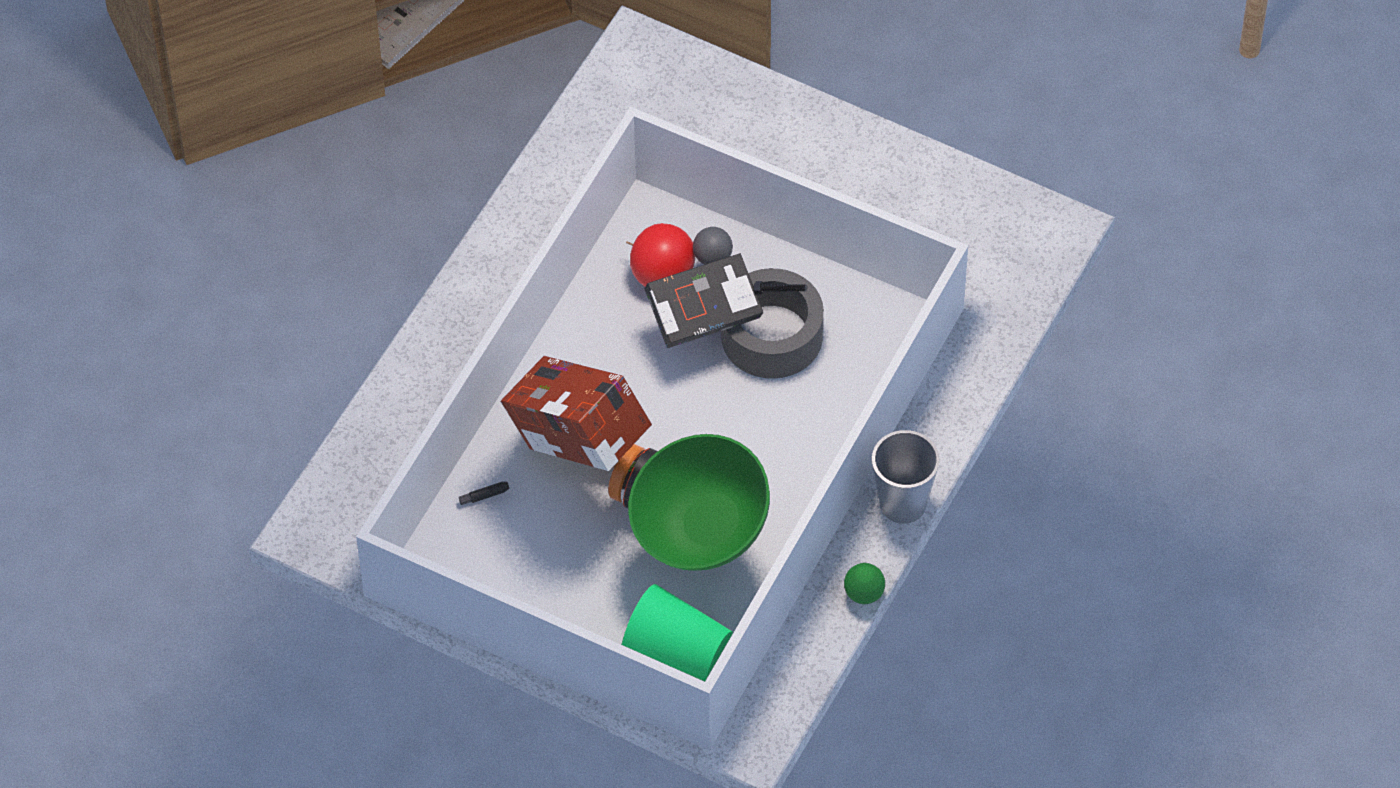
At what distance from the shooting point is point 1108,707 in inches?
225.03

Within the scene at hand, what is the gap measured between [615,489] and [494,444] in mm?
160

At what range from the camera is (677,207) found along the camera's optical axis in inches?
200.22

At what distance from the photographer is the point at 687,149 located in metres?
5.009

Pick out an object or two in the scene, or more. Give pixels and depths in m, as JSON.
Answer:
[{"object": "bolt", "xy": [777, 287], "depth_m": 4.923}]

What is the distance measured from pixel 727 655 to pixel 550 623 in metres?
0.181

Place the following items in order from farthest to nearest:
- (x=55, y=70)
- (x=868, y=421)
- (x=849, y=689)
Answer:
(x=55, y=70) > (x=849, y=689) > (x=868, y=421)

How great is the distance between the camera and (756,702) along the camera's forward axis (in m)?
4.759

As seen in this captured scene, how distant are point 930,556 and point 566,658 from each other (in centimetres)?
119.2

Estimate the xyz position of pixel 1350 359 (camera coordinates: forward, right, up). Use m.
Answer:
(5.985, 0.831, 0.044)

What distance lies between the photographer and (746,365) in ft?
16.267

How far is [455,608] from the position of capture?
475.0cm

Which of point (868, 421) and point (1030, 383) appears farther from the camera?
point (1030, 383)

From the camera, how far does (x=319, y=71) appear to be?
611.4 cm

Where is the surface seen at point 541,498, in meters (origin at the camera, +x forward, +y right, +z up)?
(4.888, -0.165, -0.109)

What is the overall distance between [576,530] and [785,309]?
35.2 centimetres

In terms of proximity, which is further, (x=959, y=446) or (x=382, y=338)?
(x=382, y=338)

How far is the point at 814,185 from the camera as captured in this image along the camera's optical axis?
495.7 centimetres
